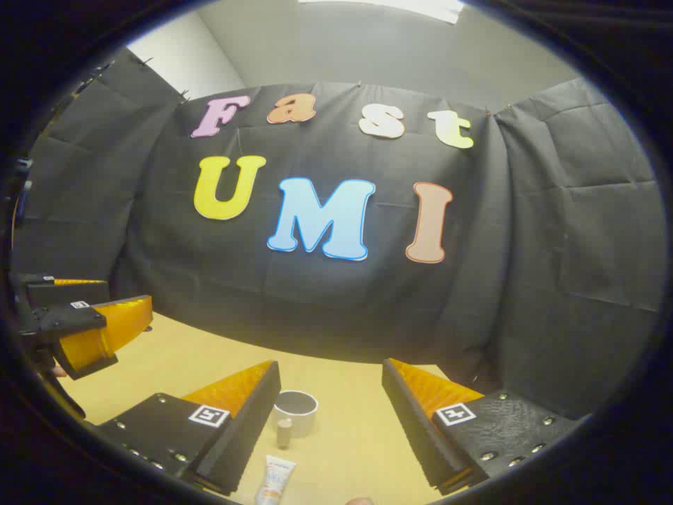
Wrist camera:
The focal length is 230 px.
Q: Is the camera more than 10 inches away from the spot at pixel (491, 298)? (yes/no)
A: Yes
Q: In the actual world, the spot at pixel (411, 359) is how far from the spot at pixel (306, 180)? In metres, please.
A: approx 0.87 metres
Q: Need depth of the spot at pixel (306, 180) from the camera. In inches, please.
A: It's roughly 32 inches from the lens.
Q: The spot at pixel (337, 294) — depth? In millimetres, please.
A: 763 millimetres or so.
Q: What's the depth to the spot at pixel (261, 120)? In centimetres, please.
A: I'd estimate 88 centimetres.
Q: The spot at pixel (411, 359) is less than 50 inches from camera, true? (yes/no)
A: Yes
